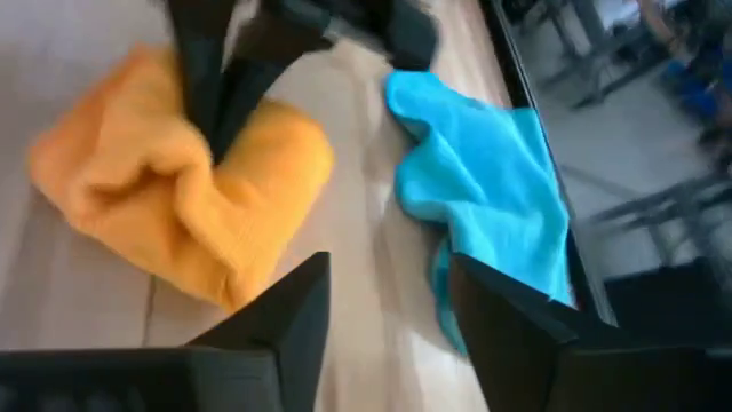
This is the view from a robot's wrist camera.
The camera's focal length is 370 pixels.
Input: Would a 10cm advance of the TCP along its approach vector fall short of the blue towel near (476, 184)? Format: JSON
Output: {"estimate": true}
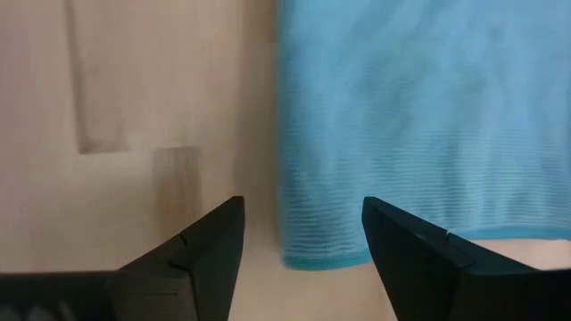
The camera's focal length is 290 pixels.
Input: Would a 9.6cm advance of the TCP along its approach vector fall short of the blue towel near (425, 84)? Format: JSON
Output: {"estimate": false}
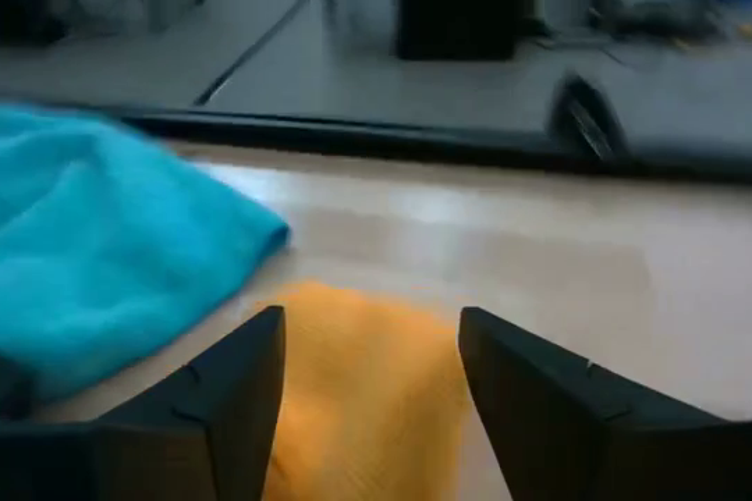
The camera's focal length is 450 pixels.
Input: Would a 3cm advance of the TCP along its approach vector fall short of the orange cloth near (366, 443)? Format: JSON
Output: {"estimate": false}
